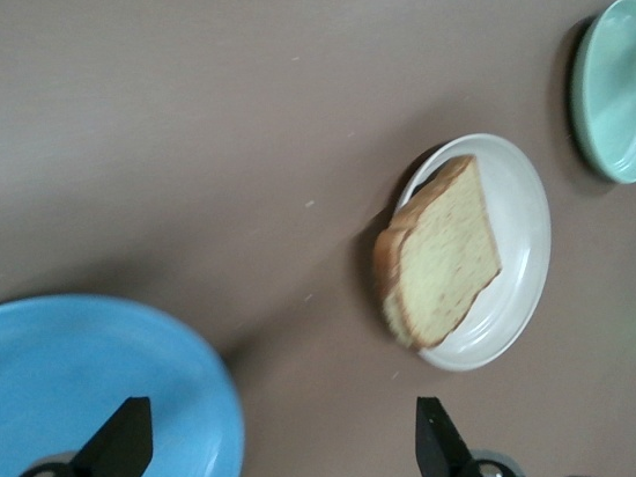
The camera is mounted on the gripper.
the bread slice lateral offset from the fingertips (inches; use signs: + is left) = -4.0
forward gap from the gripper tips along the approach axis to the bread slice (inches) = 6.7
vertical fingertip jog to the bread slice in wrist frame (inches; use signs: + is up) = 1.3
